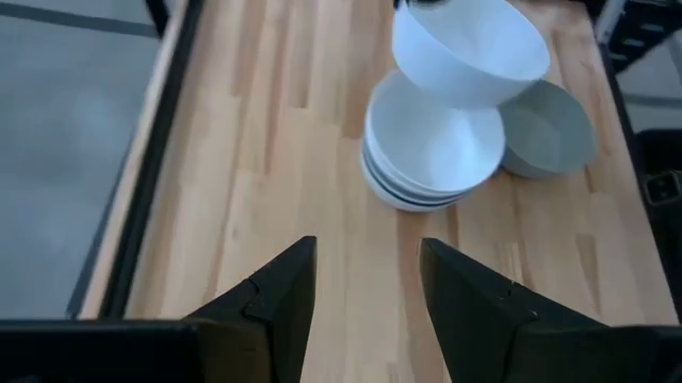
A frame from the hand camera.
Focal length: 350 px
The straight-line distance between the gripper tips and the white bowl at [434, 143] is 308 millimetres.
